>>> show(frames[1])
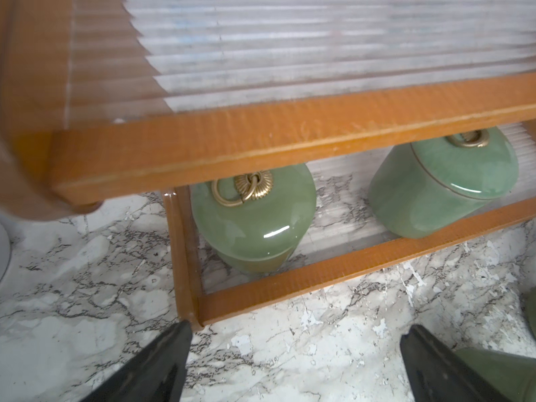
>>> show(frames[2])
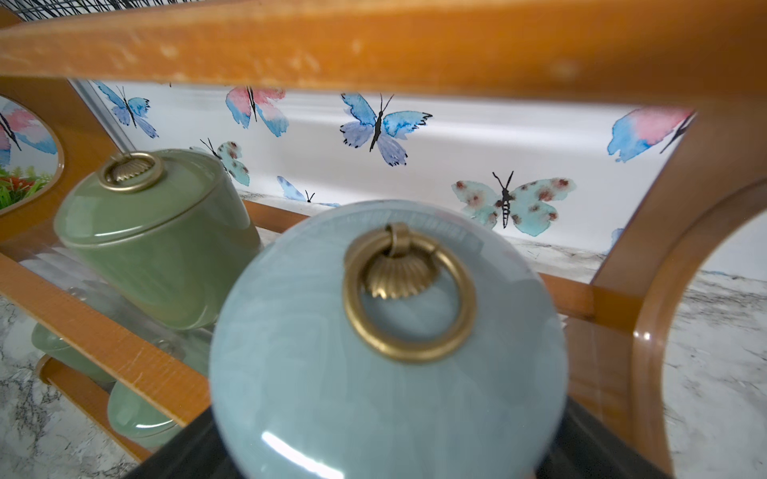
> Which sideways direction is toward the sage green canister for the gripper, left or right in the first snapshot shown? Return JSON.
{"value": "right"}
